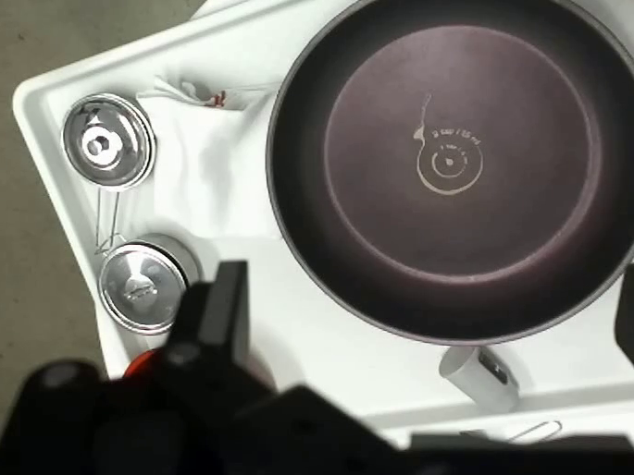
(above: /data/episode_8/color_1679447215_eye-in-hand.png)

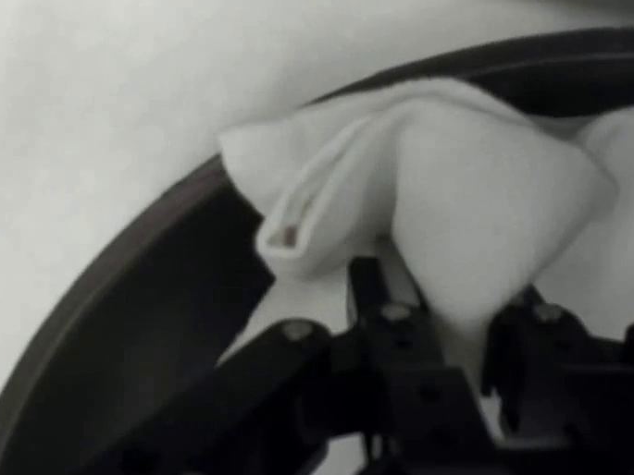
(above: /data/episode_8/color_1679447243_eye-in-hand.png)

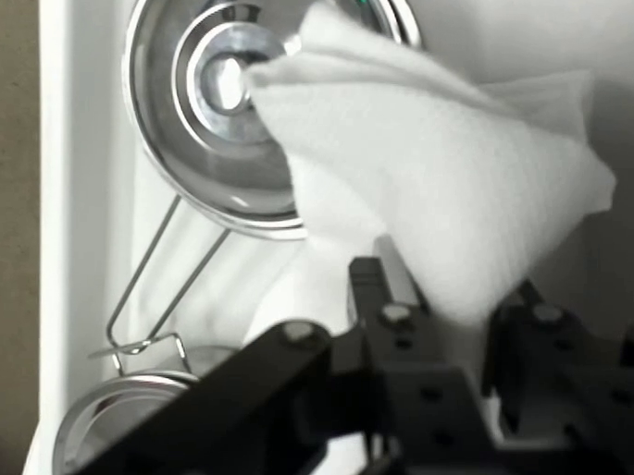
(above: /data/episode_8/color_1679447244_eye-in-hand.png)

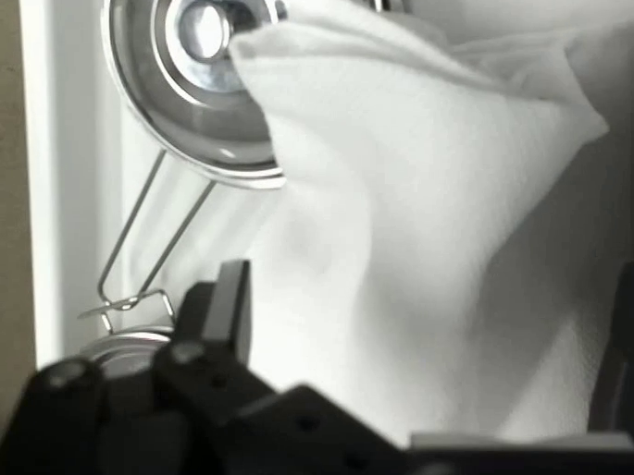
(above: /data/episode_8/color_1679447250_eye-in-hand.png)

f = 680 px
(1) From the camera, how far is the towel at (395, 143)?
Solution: 6.6 inches
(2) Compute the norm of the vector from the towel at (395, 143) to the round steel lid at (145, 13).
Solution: 3.9 inches
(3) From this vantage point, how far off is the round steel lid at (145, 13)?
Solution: 8.3 inches
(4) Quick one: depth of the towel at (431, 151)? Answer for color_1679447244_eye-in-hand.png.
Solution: 5.8 inches
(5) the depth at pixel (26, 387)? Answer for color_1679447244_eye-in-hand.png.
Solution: 55.1 inches
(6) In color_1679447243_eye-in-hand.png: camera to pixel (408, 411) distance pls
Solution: 3.8 inches
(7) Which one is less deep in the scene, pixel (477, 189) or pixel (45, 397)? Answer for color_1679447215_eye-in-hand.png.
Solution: Pixel (45, 397)
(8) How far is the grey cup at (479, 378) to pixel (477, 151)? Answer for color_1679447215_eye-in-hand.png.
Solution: 8.6 inches
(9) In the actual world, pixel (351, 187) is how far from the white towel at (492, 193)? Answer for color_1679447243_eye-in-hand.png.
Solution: 1.3 inches
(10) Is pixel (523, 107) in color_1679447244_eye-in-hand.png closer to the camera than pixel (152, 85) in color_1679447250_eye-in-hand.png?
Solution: Yes
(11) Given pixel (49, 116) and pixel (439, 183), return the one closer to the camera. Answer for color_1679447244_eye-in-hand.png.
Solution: Pixel (439, 183)
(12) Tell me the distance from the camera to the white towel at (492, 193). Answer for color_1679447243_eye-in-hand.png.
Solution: 5.6 inches
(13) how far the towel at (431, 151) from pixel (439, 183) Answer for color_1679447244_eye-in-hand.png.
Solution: 0.3 inches
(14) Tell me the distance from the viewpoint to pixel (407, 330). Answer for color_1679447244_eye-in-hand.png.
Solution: 4.9 inches
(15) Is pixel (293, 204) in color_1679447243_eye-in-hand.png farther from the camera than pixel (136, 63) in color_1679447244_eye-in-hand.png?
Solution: No
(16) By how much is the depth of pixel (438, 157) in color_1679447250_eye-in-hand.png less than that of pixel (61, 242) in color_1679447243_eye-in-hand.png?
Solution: 1.9 inches
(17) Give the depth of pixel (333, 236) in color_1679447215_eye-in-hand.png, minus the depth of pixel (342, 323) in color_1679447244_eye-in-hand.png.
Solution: 18.5 inches
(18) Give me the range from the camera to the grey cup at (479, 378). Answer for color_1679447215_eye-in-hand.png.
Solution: 25.9 inches
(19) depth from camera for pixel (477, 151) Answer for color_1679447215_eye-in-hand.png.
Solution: 23.4 inches
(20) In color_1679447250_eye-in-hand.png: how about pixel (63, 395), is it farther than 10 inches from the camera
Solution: No
